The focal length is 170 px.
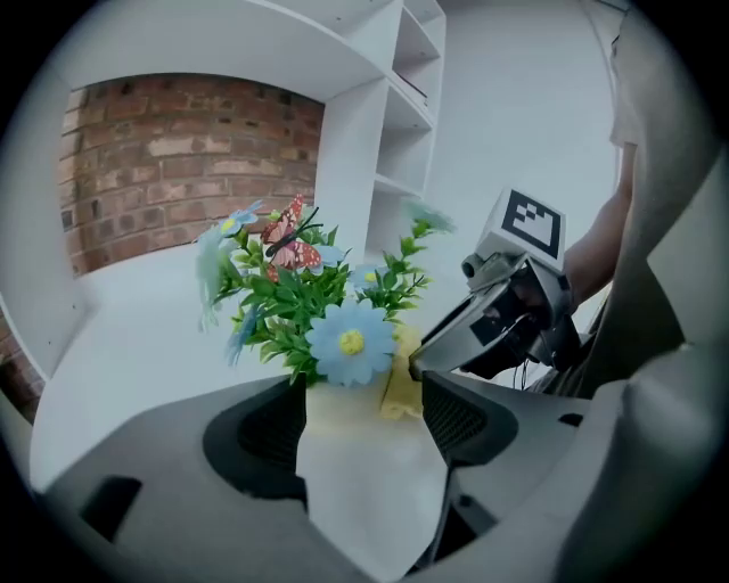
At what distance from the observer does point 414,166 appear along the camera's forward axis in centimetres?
52.5

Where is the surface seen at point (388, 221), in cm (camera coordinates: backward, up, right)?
(-65.2, 27.3, 9.0)

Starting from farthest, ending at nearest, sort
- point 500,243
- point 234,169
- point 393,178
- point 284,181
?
point 393,178, point 284,181, point 234,169, point 500,243

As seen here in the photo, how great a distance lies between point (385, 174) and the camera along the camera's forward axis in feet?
1.973

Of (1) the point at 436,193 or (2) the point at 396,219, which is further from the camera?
(2) the point at 396,219

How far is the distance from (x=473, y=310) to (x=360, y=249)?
354mm

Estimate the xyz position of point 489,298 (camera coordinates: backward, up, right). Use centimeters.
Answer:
(-11.0, -0.6, 8.9)

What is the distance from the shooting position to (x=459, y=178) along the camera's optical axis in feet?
1.533

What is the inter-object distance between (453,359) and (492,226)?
0.350ft

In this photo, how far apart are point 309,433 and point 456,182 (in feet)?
2.277

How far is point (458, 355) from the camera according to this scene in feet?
0.383

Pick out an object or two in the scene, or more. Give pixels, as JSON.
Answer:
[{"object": "brick wall", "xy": [171, 159]}, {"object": "white flower pot", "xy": [367, 473]}]

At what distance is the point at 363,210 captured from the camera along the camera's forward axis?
394 mm

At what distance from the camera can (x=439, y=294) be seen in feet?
1.438

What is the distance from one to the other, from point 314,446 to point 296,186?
0.663 m

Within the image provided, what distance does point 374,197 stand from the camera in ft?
2.169

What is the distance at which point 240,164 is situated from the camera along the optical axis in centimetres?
35.8
